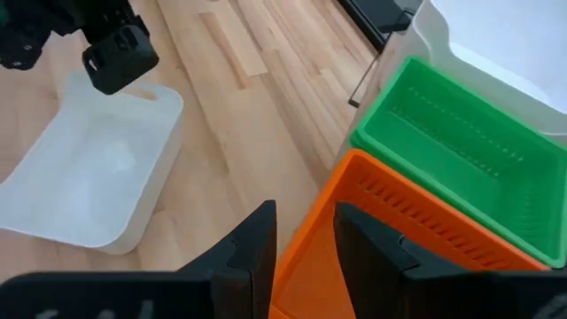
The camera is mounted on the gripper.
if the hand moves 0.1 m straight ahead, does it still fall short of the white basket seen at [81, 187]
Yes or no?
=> yes
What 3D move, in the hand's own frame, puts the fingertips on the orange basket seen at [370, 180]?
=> 0.050 m right; 0.025 m down; 0.083 m forward
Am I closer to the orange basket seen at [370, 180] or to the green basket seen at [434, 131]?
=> orange basket
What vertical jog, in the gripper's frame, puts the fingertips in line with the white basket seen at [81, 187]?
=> 0.098 m down
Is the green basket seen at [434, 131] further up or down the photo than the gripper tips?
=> up
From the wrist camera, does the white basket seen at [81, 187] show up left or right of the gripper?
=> left
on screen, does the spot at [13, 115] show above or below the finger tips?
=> above
